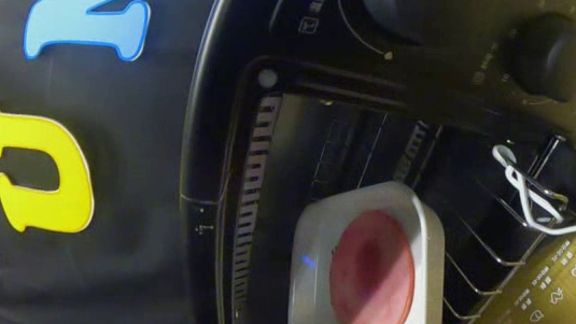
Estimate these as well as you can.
Say whether the toaster oven located at (x=253, y=118) is located less than 6 cm from the camera that shot this.
no

Say whether the spot at pixel (x=447, y=107) is located less than 7 cm from the camera that shot this.
no

Say whether the spot at pixel (x=556, y=65) is located less than 5 cm from the camera that shot this.
no

Say whether the spot at pixel (x=509, y=321) is located less than 30 cm from the camera that shot this.
yes

Say whether the spot at pixel (x=327, y=9) is located less than 20 cm from the camera that shot this.
yes

Say whether the spot at pixel (x=465, y=293) is located less than 20 cm from the camera that shot this.
yes

Length of the straight line joining the toaster oven located at (x=253, y=118) and the spot at pixel (x=447, y=107)?
6.3 cm

